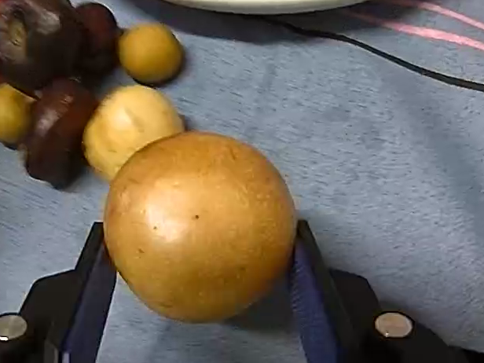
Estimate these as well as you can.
[INFO] width across the tan round fruit near (x=199, y=210): 0.04 meters
[INFO] the tan round fruit near (x=199, y=210) depth from viewpoint: 0.10 meters
